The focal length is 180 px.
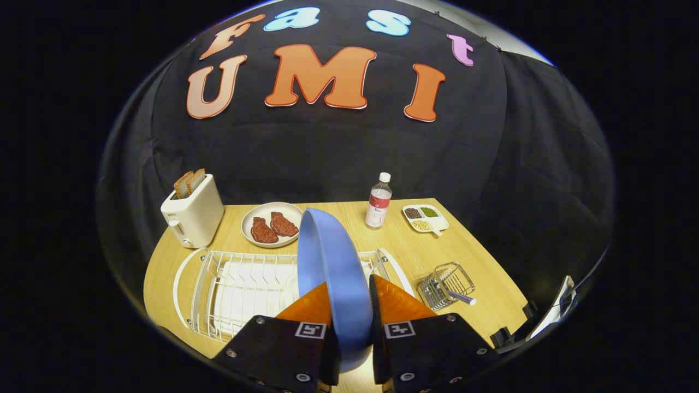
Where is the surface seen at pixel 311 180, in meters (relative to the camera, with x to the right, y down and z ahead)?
(-0.161, -0.101, 0.660)

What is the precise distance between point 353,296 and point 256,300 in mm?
318

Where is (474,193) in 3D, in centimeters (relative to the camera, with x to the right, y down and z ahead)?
(66.1, -6.5, 82.3)

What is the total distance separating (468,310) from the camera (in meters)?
0.280

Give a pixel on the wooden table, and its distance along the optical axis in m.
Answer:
[480, 262], 0.427 m

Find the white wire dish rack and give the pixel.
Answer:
[240,286]

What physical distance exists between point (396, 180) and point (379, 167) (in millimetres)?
108

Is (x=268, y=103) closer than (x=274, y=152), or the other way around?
(x=268, y=103)

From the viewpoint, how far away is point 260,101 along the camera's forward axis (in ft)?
1.447

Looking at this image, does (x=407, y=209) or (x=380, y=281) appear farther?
(x=407, y=209)

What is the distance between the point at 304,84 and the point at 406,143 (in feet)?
1.486

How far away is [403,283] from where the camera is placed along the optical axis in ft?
0.803

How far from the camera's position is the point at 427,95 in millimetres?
531

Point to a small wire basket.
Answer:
[445, 284]

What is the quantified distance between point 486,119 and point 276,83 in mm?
932

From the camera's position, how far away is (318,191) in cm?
69.3

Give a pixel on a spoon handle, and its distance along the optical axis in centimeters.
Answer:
[461,297], 21.9 centimeters

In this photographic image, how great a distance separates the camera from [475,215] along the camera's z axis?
89.9 centimetres

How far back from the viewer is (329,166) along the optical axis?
0.642m

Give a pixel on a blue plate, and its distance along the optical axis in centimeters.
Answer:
(331, 273), 9.4 centimeters

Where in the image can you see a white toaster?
[192,213]

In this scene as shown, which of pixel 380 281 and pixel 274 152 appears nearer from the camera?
pixel 380 281

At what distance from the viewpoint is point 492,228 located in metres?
0.779
